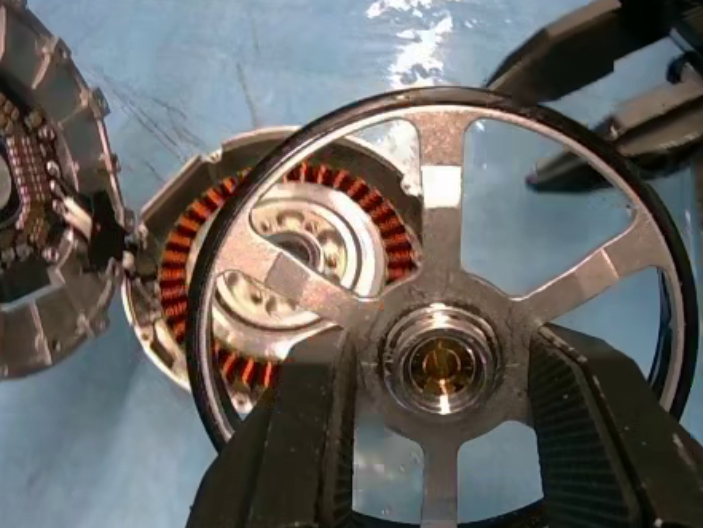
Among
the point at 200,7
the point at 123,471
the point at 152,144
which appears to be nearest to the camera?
the point at 123,471

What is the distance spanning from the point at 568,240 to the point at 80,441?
179 mm

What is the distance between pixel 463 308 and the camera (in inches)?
3.83

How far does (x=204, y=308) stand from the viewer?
0.12 meters

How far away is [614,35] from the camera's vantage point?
0.20 metres

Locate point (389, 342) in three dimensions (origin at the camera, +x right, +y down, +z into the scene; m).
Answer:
(0.006, 0.012, 0.097)

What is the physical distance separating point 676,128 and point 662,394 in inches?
3.56

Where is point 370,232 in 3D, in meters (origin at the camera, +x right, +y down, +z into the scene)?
(0.006, -0.010, 0.202)

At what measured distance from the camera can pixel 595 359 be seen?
0.08 meters

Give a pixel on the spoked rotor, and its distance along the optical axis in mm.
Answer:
(440, 244), 99 mm

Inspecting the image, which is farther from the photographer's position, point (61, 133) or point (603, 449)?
point (61, 133)

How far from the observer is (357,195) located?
210mm

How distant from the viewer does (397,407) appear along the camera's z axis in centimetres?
9.7

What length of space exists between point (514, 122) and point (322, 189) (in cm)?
12.2

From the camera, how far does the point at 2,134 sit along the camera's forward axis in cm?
15.1

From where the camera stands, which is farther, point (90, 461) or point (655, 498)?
point (90, 461)

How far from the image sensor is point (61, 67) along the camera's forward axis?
0.542 ft

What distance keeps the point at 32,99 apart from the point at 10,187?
2.4cm
